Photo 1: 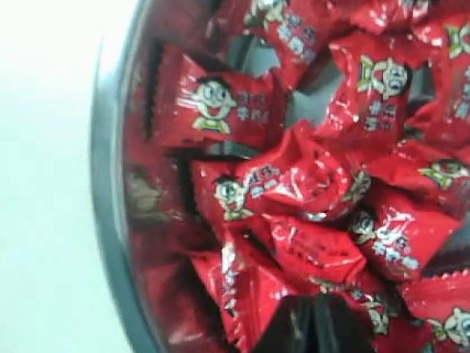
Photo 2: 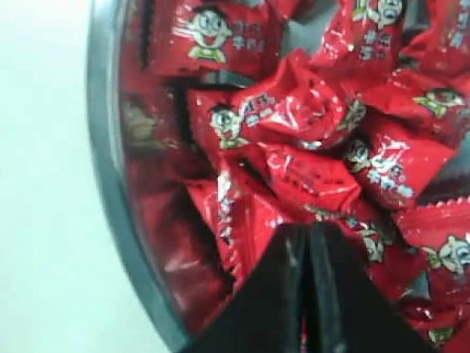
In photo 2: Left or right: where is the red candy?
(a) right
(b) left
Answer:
a
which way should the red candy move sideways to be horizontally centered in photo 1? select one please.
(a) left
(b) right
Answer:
a
